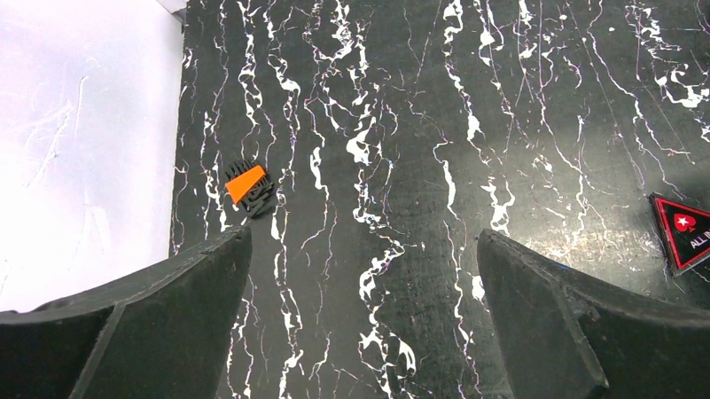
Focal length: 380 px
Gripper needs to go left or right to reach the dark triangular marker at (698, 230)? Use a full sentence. Relative to the gripper, the dark triangular marker at (698, 230) is on the right.
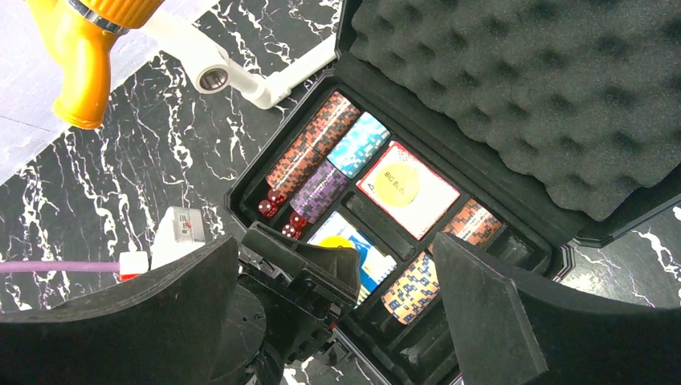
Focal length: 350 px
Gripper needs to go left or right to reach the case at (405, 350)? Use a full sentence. Relative to the gripper, the case at (405, 350) is on the right.
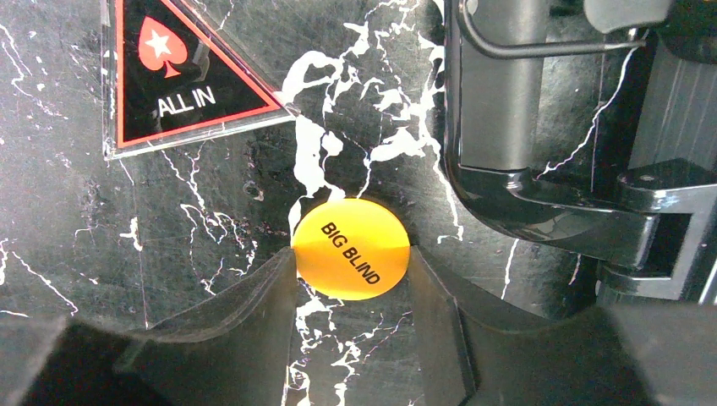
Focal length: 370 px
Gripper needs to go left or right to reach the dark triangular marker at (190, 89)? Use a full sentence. Relative to the gripper, the dark triangular marker at (190, 89) is on the left.
